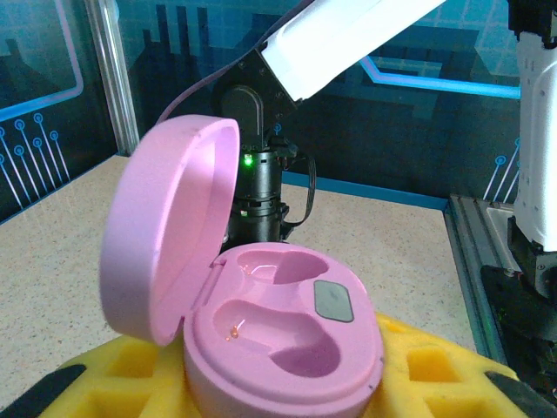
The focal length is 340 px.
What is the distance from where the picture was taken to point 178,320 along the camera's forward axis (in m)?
0.068

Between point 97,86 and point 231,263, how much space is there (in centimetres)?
77.0

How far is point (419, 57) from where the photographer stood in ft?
1.849

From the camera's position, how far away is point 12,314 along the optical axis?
396 millimetres

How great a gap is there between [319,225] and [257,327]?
0.509m

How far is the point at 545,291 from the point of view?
33.7 cm

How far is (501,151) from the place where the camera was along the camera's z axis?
1.976 feet

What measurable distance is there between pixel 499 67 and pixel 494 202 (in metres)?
0.251

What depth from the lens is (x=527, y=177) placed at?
312mm

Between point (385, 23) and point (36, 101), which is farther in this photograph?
point (36, 101)

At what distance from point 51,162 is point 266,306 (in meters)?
0.718

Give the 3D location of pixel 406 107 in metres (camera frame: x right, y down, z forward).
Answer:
(0.232, -0.182, 0.610)

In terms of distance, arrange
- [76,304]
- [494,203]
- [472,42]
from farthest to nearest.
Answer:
[494,203]
[472,42]
[76,304]

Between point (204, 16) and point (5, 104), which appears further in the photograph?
point (204, 16)

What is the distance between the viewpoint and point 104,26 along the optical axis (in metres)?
0.661

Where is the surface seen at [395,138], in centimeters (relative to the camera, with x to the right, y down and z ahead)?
(22.3, -13.4, 64.4)

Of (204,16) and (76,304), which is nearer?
(76,304)

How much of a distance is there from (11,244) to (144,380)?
576 mm

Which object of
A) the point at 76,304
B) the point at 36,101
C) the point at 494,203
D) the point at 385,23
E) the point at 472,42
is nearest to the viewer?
the point at 385,23

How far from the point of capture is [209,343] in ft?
0.197

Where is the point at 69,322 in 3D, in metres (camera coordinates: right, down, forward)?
(-0.244, 0.133, 0.390)

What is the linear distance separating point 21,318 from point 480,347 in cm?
53.4

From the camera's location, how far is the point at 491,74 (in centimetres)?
54.8
